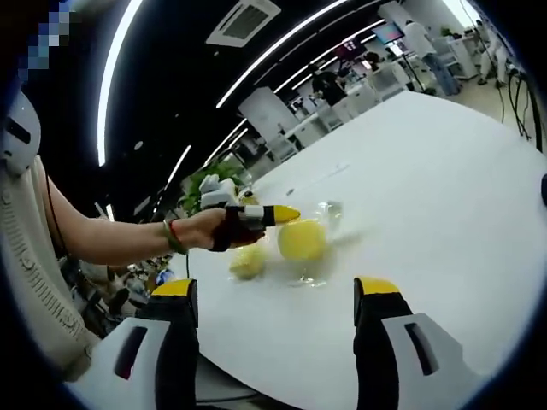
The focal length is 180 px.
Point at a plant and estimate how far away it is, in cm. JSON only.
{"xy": [225, 171], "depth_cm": 95.6}
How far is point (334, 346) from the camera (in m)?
0.15
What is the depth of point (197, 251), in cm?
102.5
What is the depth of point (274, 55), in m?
3.77
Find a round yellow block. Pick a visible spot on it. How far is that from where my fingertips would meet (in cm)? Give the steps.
Where the fingertips would meet: at (289, 275), depth ≈ 12.8 cm
Round yellow block: at (301, 238), depth ≈ 30.2 cm
Ahead = object depth - fingertip depth = 30.2 - 12.8 = 17.4 cm
Right of the fingertips ≈ 3.4 cm
Down from the fingertips ≈ 0.7 cm
Straight-line distance = √(ahead² + right² + down²) = √(17.4² + 3.4² + 0.7²) = 17.7 cm
